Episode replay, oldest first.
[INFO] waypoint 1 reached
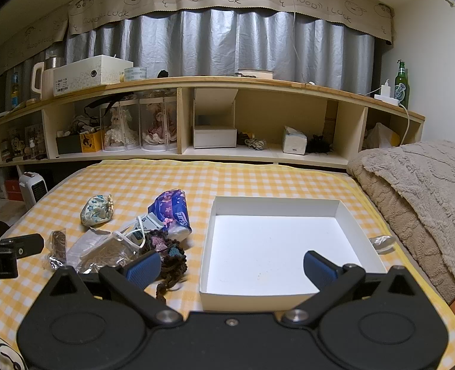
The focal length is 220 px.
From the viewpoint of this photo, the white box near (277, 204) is 52.0cm away.
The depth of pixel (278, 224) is 49.6cm.
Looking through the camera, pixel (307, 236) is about 45.9cm away.
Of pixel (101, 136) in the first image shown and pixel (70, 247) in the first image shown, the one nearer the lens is pixel (70, 247) in the first image shown.
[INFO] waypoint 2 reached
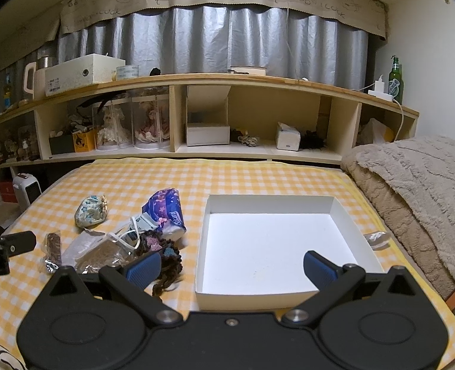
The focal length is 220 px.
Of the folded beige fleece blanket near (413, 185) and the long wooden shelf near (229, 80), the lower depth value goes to the folded beige fleece blanket.
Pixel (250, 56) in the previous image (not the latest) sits 92.6cm from the camera.
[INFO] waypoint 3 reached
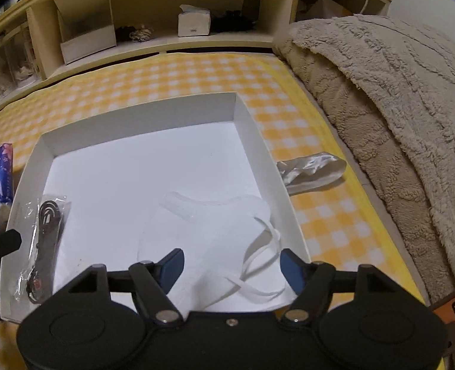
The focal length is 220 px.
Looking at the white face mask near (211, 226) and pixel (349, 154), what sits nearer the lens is the white face mask near (211, 226).
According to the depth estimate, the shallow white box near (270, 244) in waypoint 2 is 43.5cm from the camera.
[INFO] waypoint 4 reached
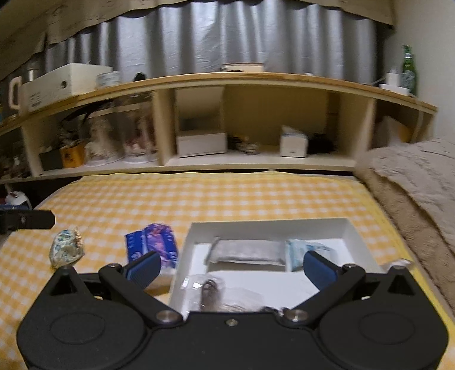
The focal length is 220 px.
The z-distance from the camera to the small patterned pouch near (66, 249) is 34.8cm.
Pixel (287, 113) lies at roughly 85.8cm from the camera.
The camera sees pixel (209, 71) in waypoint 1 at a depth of 95.0cm.
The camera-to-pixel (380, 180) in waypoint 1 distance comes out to 56.0cm.
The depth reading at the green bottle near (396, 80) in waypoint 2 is 74.4cm.
